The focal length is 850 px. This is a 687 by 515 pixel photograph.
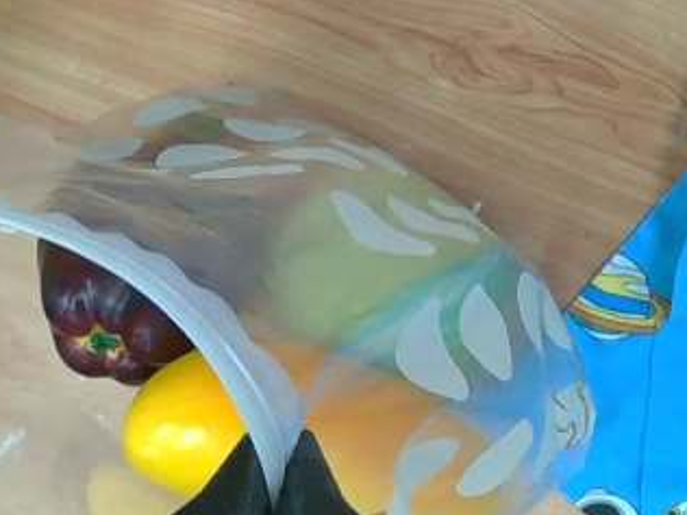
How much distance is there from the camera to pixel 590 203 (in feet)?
1.25

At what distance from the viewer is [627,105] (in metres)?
0.38

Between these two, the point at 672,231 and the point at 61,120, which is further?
the point at 61,120

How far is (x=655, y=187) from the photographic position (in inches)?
14.98

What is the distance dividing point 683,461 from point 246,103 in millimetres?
250

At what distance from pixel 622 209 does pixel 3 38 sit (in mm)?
299

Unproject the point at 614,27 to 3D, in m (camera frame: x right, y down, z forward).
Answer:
(0.119, -0.101, 0.386)

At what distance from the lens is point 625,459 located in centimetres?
37.2

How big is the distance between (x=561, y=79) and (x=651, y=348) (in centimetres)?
12.5

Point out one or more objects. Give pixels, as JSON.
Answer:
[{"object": "zip-top bag", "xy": [455, 346]}]

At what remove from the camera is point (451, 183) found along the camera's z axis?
1.272 ft

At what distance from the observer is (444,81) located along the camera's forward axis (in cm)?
39.0

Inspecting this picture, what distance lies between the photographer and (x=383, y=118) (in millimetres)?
391

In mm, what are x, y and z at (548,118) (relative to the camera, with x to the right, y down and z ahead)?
(91, -61, 386)

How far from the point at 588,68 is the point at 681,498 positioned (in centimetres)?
19.3

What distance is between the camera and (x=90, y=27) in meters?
0.41
